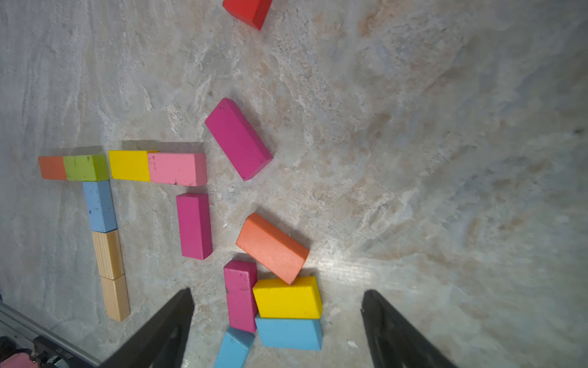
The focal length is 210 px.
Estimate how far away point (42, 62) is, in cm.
27.3
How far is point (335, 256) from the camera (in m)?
0.177
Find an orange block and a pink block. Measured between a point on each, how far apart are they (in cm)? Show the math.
Orange block: at (274, 249), depth ≈ 17.7 cm
Pink block: at (242, 144), depth ≈ 17.3 cm
Gap in the image plane ≈ 8.7 cm
Depth gap = 17.7 − 17.3 = 0.4 cm
Total distance = √(gap in the image plane² + depth gap²) = √(8.7² + 0.4²) = 8.7 cm
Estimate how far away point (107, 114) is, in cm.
24.7
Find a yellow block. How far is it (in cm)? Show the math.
Location: (282, 300)
Edges: (256, 301), (320, 297)
Apparent size = √((320 − 256)² + (301 − 297)²) = 64 px
Actual size ≈ 6.0 cm
Distance = focal length × actual size / apparent size = 210 × 6.0 / 64 = 19.7 cm
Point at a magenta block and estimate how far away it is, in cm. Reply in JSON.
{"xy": [239, 271], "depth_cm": 19.6}
